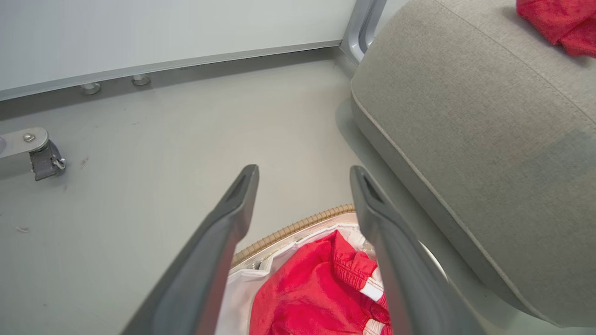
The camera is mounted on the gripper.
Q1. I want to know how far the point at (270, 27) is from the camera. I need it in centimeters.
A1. 52.6cm.

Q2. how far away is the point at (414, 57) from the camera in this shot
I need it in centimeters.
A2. 34.9cm.

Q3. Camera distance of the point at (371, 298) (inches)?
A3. 10.1in.

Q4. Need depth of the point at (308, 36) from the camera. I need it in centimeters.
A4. 60.2cm.

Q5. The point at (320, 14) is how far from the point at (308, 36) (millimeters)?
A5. 59mm.

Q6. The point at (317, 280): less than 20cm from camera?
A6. No.

